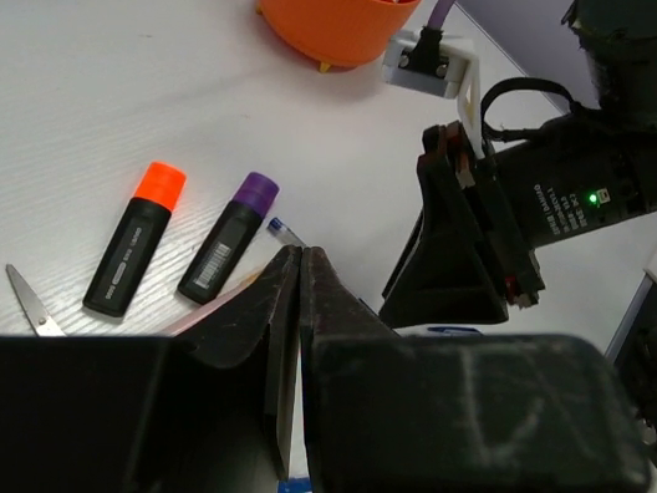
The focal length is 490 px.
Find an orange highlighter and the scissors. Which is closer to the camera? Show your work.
Orange highlighter: pixel (148, 212), depth ≈ 30.4 cm
Scissors: pixel (44, 325), depth ≈ 25.9 cm
Comparison: 25.9 < 30.4
Answer: scissors
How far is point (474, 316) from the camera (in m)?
0.27
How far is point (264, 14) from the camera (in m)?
0.46
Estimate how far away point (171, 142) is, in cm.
35.9
